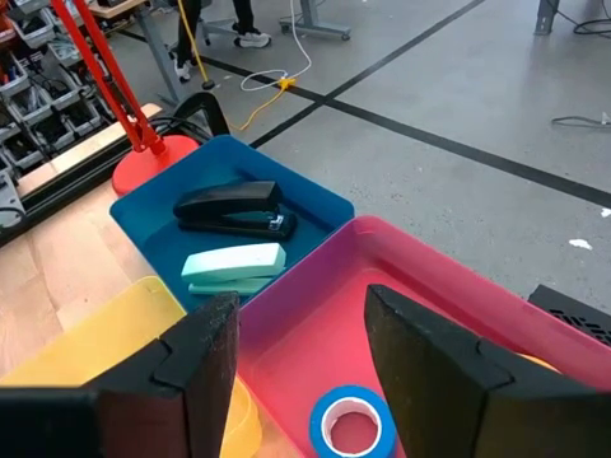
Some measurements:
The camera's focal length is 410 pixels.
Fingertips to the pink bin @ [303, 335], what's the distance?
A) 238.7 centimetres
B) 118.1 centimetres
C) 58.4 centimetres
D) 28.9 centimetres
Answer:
D
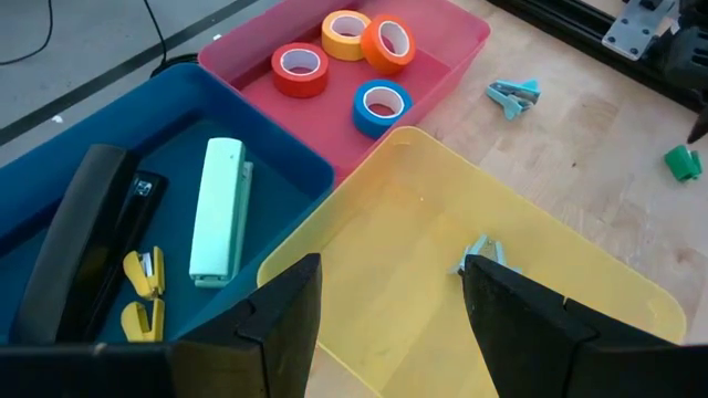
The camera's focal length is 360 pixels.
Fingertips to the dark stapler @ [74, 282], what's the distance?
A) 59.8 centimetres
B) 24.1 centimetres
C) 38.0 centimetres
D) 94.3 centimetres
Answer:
B
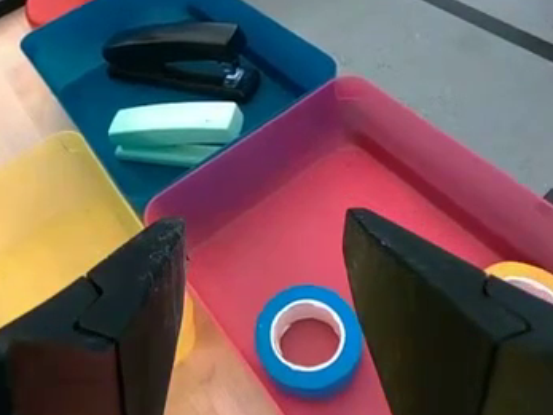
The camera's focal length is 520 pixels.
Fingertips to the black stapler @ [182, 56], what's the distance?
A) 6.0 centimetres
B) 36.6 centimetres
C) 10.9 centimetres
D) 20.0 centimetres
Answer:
B
